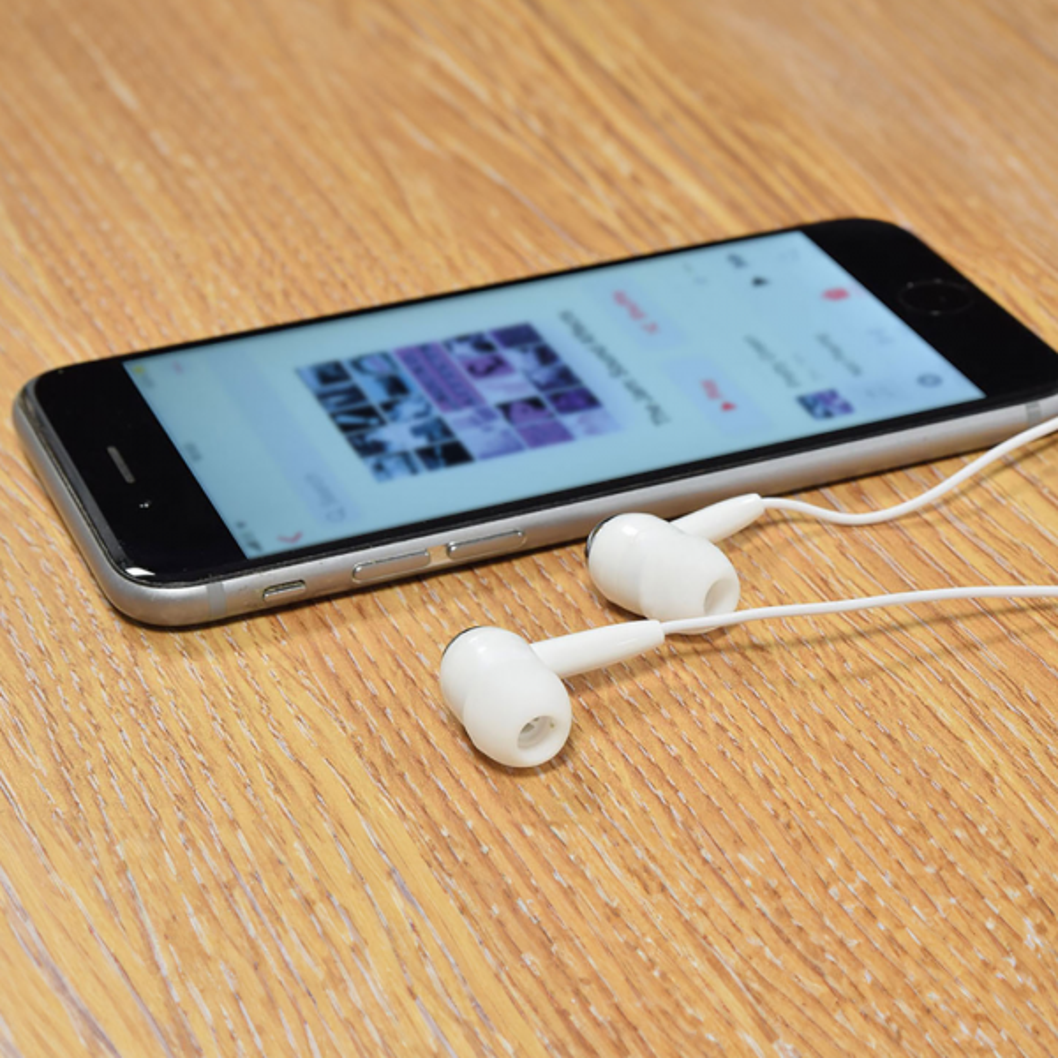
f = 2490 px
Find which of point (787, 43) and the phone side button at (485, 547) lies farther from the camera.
Point (787, 43).
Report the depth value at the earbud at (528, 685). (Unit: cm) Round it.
28 cm.
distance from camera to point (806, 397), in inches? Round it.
13 in.
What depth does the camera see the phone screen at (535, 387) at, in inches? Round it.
13 in.
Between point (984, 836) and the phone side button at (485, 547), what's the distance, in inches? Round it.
3 in.
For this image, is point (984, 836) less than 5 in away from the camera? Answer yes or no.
No.
